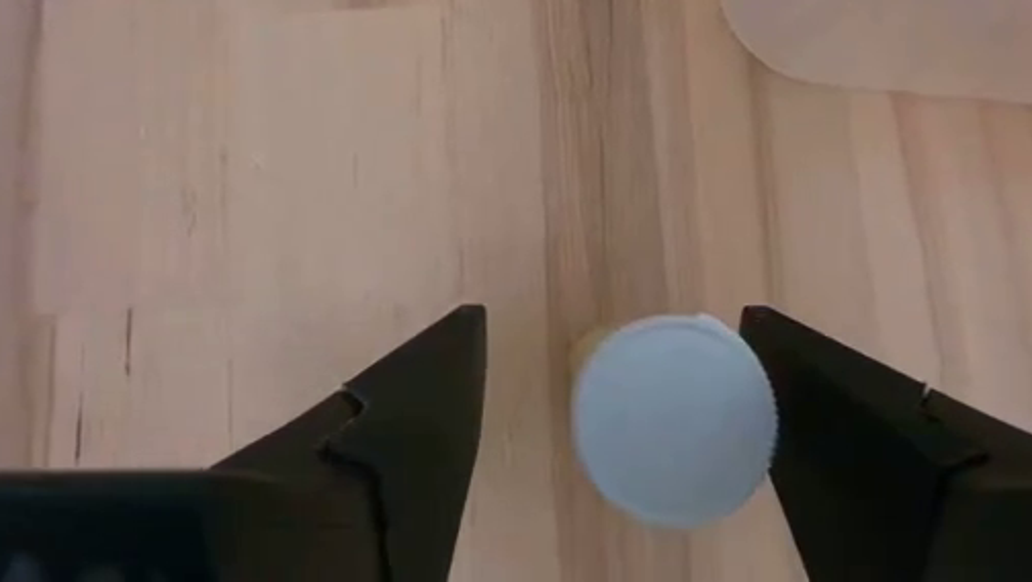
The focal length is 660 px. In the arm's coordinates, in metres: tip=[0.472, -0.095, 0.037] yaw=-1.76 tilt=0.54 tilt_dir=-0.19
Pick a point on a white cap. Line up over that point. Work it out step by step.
White cap: at (674, 408)
Spot straight below the gripper: (623, 326)
Offset right in the picture: about 0.003 m
Offset up in the picture: about -0.011 m
Picture right, in the arm's axes = (cos(yaw), sin(yaw)) = (cos(-1.76), sin(-1.76)) = (-0.188, -0.982)
Picture up, in the arm's axes = (-sin(yaw), cos(yaw)) = (0.982, -0.188)
Move = offset right * picture right + offset up * picture up = 0.003 * (-0.188, -0.982) + (-0.011) * (0.982, -0.188) = (-0.011, -0.001) m
Target = tip + move = (0.472, -0.095) + (-0.011, -0.001) = (0.461, -0.096) m
Distance to move = sqrt((-0.011)^2 + (-0.001)^2) = 0.011 m
Lined up to begin with (within 0.02 m)? 0.011 < 0.02, so yes
